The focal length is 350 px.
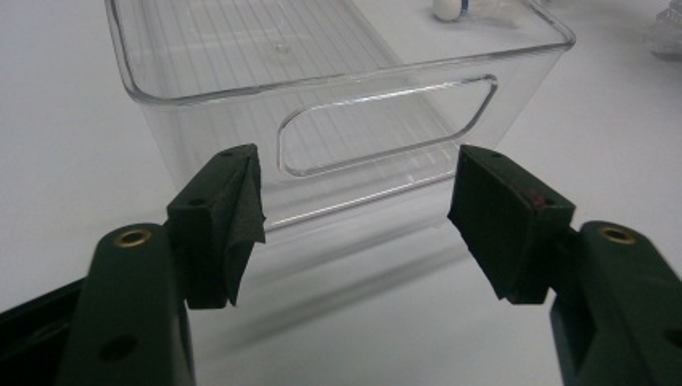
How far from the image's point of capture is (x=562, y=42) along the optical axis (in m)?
0.132

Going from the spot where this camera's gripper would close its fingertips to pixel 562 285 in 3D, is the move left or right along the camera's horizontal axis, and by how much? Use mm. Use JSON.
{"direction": "right", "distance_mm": 43}

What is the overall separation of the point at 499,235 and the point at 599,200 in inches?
6.08

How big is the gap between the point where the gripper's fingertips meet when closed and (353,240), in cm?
5.9

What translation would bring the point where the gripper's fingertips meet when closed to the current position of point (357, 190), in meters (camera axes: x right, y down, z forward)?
(0.004, 0.003, 0.068)

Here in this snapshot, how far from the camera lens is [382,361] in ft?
0.438

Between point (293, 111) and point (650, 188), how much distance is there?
22.8cm

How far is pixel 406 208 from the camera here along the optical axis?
176mm

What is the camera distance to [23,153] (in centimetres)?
16.2

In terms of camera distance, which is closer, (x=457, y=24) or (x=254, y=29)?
(x=254, y=29)

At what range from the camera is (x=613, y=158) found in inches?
8.68

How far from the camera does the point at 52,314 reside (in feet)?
0.215

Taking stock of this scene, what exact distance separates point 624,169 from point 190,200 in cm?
25.2

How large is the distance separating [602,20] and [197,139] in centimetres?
41.7

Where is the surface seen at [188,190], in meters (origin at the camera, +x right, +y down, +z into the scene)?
(-0.035, -0.001, 0.080)

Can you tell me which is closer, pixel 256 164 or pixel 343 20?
pixel 256 164

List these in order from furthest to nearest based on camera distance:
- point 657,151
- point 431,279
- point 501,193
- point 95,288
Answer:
point 657,151, point 431,279, point 501,193, point 95,288

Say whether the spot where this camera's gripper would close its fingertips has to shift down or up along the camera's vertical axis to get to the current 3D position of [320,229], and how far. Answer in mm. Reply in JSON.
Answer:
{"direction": "down", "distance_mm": 21}

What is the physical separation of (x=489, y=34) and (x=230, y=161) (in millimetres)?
279

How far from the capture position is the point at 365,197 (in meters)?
0.175

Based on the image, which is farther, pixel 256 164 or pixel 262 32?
pixel 262 32

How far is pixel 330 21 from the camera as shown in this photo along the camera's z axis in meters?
0.265

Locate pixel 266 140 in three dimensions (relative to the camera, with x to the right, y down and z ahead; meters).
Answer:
(-0.023, -0.016, 0.105)

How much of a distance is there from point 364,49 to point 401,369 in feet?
0.678

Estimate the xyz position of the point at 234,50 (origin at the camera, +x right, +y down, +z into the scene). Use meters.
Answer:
(-0.070, -0.093, 0.226)

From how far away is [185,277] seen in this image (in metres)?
0.078

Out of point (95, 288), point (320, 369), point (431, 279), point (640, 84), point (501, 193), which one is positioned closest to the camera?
point (95, 288)
